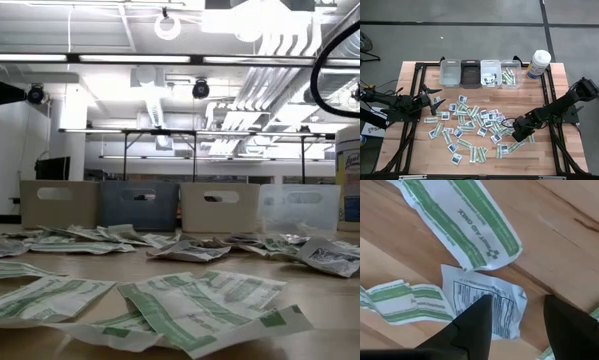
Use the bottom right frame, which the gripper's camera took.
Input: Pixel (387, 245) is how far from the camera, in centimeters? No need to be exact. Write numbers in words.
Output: twelve centimetres
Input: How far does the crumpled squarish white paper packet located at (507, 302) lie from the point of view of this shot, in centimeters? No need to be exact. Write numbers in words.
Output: eleven centimetres
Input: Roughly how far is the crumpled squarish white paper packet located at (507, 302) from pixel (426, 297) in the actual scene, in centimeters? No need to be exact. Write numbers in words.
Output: five centimetres
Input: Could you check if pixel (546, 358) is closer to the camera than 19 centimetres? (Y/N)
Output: Y
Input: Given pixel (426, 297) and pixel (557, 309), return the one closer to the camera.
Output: pixel (557, 309)
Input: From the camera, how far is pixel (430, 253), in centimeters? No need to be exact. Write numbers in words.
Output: eleven centimetres
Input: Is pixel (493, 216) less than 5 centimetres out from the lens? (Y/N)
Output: N
